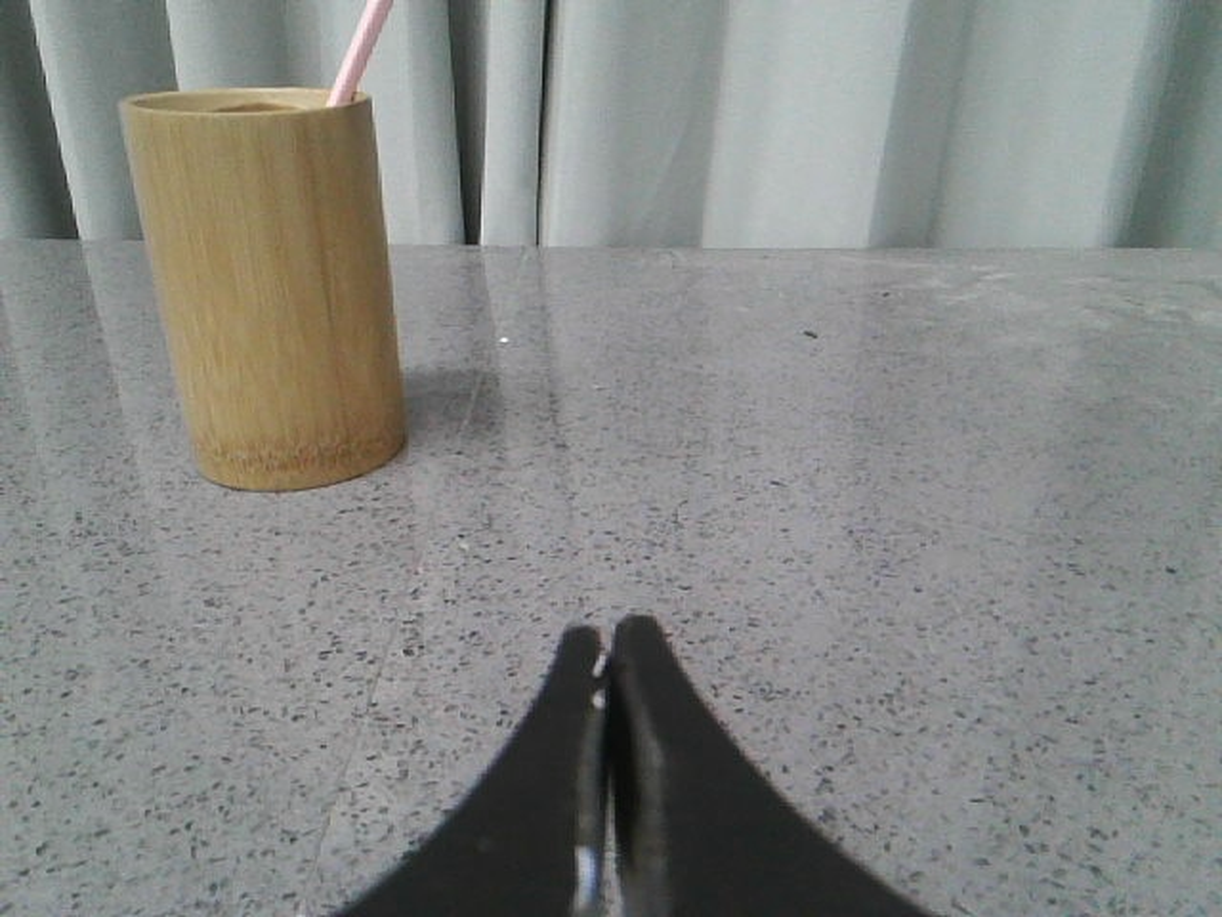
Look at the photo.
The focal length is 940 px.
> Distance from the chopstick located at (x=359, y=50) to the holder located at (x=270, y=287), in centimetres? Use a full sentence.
In the real scene, the holder and the chopstick are separated by 9.6 centimeters, point to point.
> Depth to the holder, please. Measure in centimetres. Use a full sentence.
The z-distance from the camera to the holder is 30.1 centimeters.
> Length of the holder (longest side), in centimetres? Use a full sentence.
The estimated length of the holder is 14.3 centimeters.
